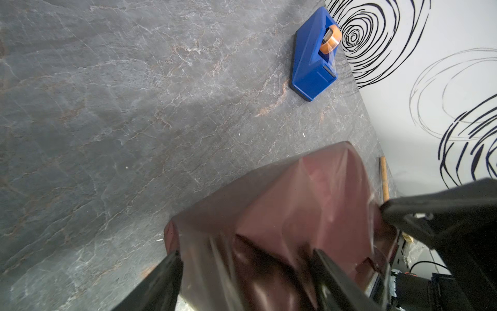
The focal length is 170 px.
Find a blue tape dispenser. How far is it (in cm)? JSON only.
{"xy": [313, 62], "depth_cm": 30.4}
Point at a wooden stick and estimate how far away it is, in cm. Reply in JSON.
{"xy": [384, 177], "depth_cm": 47.2}
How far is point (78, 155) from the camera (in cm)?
14.9
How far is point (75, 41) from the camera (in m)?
0.164
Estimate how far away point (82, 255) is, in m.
0.137
